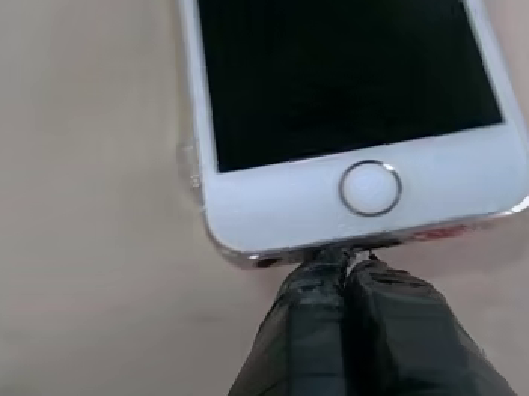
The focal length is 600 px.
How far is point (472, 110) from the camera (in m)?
0.111
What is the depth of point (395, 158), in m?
0.108
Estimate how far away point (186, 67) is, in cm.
11.7
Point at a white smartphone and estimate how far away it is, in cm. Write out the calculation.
Location: (357, 119)
Edges: (187, 73), (491, 30)
Apparent span = sqrt((491 - 187)^2 + (73 - 30)^2) = 307 px
Real span ≈ 6.0 cm
Depth = focal length * real span / apparent span = 600 * 6.0 / 307 = 11.7 cm
